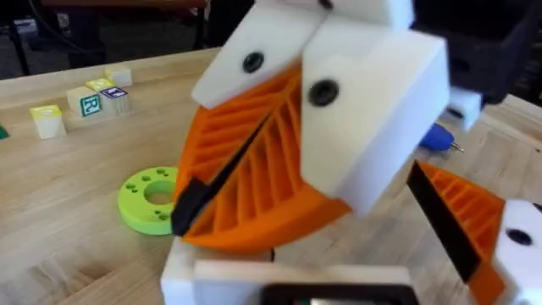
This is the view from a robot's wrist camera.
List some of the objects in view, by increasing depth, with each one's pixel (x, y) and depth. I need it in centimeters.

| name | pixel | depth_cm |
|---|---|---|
| lime green ring | [145, 217] | 31.8 |
| wooden alphabet block | [49, 124] | 40.0 |
| wooden alphabet block | [85, 102] | 44.9 |
| wooden alphabet block | [115, 101] | 46.3 |
| wooden alphabet block | [96, 85] | 47.5 |
| wooden alphabet block | [120, 74] | 53.1 |
| blue pen | [438, 138] | 55.6 |

